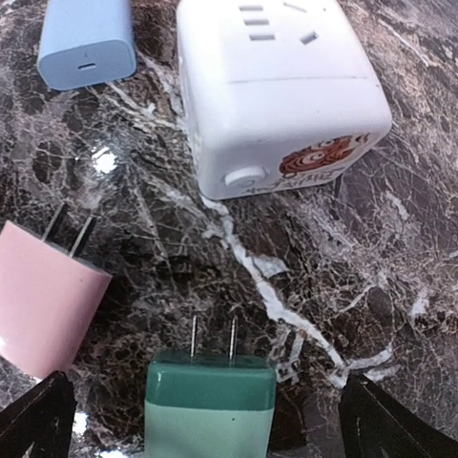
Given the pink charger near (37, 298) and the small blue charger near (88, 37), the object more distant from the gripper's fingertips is the small blue charger.
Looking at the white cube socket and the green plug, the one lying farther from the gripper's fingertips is the white cube socket.
